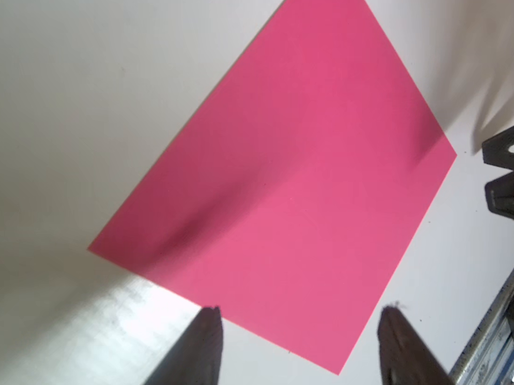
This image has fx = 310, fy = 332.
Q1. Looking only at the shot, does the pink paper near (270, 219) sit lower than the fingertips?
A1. No

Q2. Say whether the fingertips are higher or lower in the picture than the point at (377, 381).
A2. Higher

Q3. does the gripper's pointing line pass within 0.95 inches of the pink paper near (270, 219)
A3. Yes

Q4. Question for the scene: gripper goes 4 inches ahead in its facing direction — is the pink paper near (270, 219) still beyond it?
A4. No

